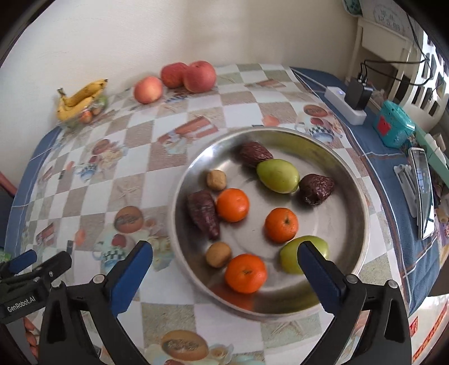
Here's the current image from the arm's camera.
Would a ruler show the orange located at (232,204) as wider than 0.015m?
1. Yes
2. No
1
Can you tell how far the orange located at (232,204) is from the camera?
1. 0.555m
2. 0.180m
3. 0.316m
2
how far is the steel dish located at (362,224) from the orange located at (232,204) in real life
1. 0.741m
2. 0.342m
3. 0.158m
3
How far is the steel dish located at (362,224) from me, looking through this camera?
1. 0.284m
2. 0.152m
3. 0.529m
2
